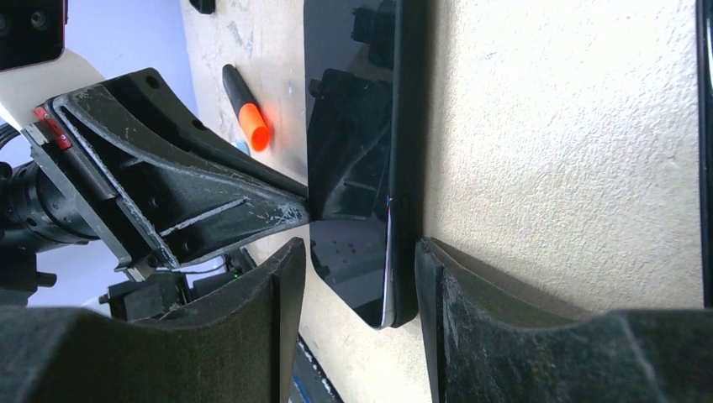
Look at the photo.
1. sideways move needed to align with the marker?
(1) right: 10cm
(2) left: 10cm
(2)
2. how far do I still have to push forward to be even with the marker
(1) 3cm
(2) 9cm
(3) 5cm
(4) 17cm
(4)
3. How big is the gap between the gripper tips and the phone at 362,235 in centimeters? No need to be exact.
1cm
